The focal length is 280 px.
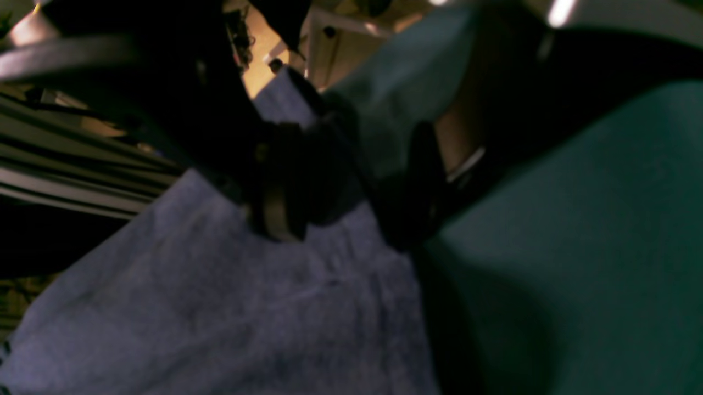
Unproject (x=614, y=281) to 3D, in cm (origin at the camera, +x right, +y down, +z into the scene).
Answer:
(7.2, 2.3, 8.1)

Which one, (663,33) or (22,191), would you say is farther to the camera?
(22,191)

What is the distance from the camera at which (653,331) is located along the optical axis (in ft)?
0.24

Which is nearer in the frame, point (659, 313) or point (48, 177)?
point (659, 313)

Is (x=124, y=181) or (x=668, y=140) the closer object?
(x=668, y=140)

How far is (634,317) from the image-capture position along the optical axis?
0.08 m

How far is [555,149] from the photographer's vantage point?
8.9cm

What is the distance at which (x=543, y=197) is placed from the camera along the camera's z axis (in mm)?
87

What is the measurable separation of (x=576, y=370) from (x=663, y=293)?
1.21 inches

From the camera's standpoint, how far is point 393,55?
0.446 feet

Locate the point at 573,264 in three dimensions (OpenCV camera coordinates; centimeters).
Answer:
(6.1, 1.9, 8.1)

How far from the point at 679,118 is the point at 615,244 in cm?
4.3

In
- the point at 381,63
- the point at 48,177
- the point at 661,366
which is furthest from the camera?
the point at 48,177

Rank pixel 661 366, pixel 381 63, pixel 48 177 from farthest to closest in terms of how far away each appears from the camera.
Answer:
pixel 48 177 > pixel 381 63 > pixel 661 366

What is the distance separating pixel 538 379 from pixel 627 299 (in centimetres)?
3.2

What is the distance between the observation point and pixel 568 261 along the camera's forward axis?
8.1 centimetres

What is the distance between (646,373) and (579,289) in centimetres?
2.6

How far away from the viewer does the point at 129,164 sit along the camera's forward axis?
307 millimetres

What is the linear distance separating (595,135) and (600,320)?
0.178ft

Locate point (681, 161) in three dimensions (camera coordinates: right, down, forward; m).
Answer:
(0.094, -0.010, 0.080)

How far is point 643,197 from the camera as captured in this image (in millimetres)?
83

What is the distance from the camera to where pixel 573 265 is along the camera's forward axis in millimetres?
81

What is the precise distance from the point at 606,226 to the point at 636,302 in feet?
0.07
